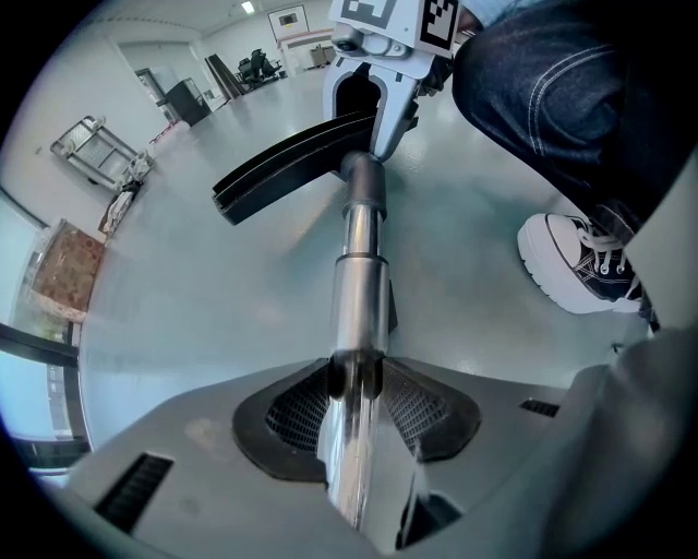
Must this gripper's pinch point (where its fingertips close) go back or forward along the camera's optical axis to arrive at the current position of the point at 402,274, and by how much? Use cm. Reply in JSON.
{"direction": "forward", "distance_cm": 4.5}

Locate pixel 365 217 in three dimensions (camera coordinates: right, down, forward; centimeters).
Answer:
(1.0, -4.8, 12.3)

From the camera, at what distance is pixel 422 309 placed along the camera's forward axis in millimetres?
142

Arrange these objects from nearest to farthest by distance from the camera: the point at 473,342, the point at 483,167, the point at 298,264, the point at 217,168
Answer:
the point at 473,342 < the point at 298,264 < the point at 483,167 < the point at 217,168

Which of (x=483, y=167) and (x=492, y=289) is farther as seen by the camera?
(x=483, y=167)

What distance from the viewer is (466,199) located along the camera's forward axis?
181 mm

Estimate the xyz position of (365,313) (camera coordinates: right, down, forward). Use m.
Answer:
(0.008, 0.022, 0.100)

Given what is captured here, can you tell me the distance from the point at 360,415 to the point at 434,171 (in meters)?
0.292

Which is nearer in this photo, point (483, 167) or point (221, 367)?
point (221, 367)

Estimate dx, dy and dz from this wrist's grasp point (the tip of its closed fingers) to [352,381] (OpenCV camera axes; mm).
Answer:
(-8, 9, -19)

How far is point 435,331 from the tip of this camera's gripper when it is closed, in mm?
71

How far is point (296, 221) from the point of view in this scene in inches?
7.54

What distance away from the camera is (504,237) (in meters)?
0.158

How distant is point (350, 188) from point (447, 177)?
169 millimetres

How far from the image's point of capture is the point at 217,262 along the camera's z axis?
0.611 feet

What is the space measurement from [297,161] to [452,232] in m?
0.172

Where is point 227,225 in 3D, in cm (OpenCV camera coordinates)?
(-18.9, -8.1, 20.8)

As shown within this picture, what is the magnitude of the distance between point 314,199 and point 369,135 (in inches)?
3.99

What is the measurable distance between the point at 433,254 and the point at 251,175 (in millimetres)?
181

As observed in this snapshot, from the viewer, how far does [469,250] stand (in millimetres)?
156

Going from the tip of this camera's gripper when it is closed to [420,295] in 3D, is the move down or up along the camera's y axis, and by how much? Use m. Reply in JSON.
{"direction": "up", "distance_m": 0.038}

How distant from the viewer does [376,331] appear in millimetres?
99

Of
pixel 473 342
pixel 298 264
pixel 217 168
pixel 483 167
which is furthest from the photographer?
pixel 217 168

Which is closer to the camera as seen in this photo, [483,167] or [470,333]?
[470,333]

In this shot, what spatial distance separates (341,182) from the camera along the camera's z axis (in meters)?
0.208

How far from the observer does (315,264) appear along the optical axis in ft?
0.549

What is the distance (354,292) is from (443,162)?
0.862ft
